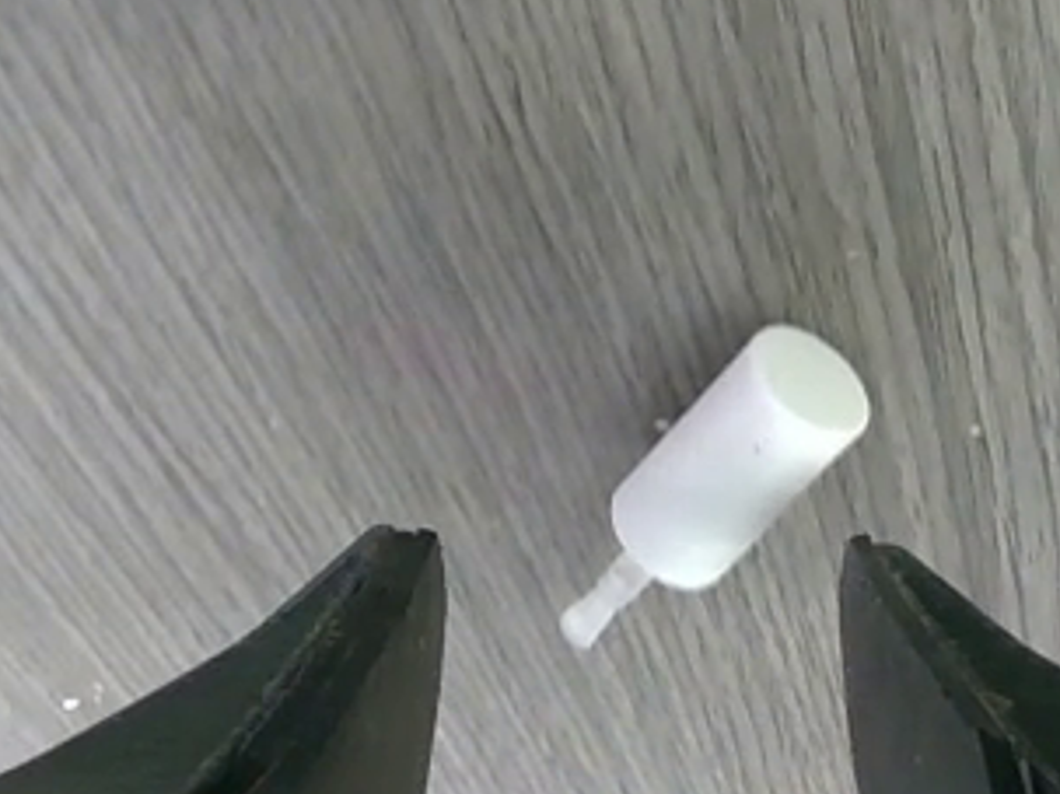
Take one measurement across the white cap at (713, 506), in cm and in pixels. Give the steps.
Real size ≈ 1.5 cm
Edge pixels: (654, 449), (752, 544)
Size in pixels = sqrt((752 - 654)^2 + (544 - 449)^2) = 136 px
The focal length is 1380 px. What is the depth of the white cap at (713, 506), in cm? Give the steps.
Distance = focal length * real size / size in pixels = 1380 * 1.5 / 136 = 15.2 cm
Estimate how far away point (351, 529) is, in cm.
18.5
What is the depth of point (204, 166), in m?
0.148
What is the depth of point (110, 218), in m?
0.155
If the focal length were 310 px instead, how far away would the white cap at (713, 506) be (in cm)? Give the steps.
Distance = focal length * real size / size in pixels = 310 * 1.5 / 136 = 3.4 cm
